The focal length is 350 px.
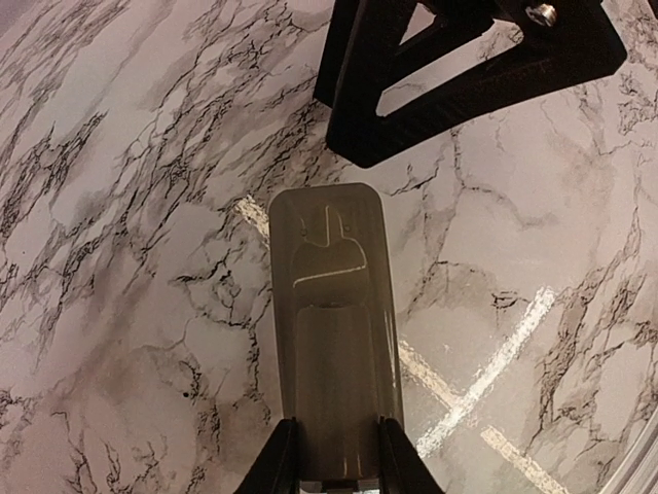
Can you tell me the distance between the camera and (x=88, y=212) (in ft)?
0.561

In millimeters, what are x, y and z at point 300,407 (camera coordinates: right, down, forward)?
(-10, 44, 93)

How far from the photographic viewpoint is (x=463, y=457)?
0.136 m

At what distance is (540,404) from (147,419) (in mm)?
196

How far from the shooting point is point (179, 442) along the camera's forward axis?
0.472 ft

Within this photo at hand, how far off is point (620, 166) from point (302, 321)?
20.7 centimetres

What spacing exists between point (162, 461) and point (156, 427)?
1.9cm

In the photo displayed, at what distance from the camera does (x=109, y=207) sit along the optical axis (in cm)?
17.1

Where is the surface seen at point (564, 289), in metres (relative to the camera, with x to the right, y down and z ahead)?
(0.115, 0.018, 0.148)

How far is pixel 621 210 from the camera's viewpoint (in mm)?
154

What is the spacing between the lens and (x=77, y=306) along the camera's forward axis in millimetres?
160

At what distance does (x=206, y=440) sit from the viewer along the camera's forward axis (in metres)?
0.144

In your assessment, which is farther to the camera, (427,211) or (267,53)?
(267,53)

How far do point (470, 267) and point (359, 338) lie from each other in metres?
0.077

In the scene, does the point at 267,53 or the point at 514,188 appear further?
the point at 267,53

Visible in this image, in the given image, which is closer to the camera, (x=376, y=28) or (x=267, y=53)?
(x=376, y=28)

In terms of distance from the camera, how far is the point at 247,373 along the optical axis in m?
0.149

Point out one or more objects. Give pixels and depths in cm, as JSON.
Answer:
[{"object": "remote control", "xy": [331, 310], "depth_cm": 10.9}]
